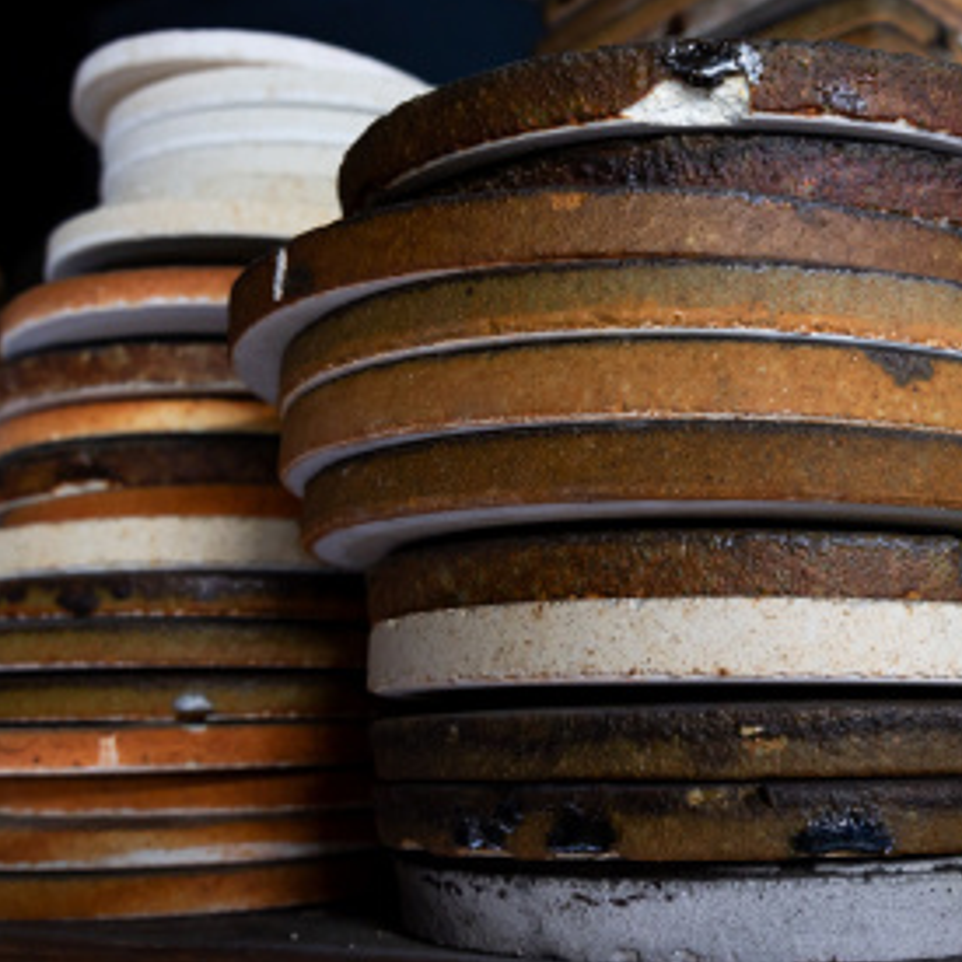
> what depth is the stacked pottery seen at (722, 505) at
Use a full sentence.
The stacked pottery seen at (722, 505) is at a depth of 473 mm.
